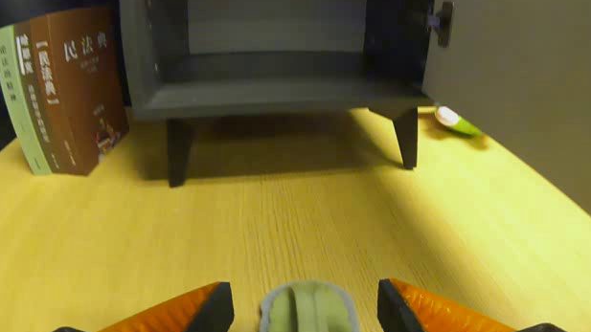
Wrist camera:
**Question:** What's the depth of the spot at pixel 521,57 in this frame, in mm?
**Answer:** about 187 mm

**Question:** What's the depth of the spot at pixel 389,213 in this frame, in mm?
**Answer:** about 356 mm

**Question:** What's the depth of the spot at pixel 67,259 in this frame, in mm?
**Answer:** about 270 mm

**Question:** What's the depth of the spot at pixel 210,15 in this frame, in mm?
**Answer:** about 489 mm

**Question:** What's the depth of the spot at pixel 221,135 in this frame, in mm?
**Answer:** about 518 mm

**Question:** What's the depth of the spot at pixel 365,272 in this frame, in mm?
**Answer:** about 285 mm

